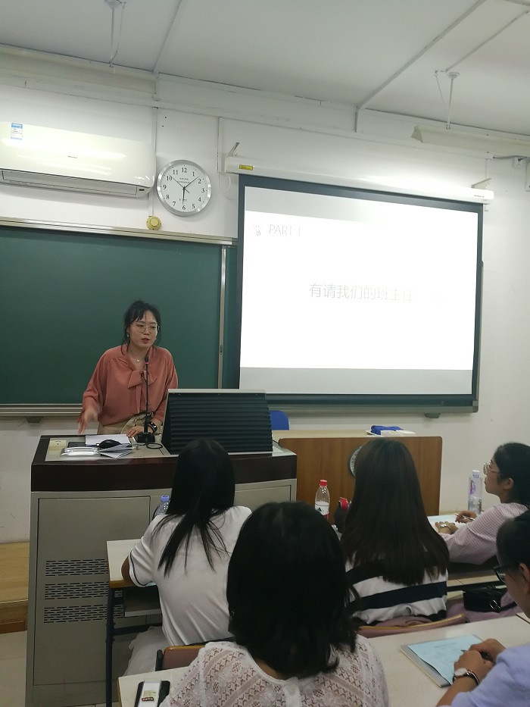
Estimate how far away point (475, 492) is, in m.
2.513
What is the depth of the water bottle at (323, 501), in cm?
225.0
